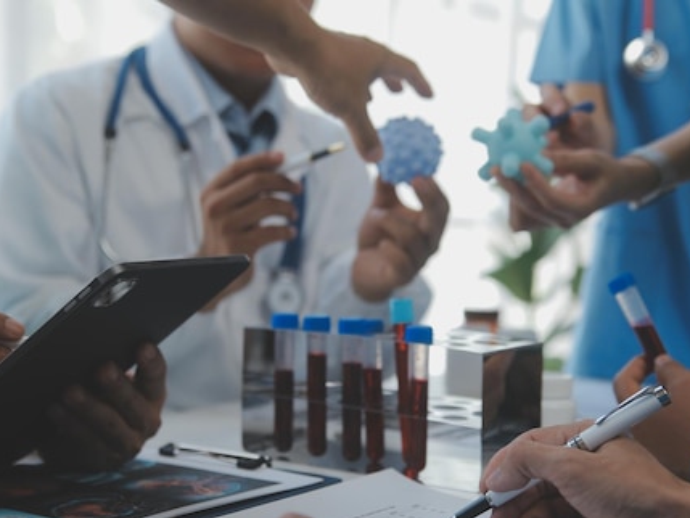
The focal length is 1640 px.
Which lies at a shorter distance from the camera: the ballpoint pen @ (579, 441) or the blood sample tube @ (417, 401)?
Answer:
The ballpoint pen.
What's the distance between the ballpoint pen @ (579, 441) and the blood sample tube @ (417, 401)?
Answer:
0.191 meters.
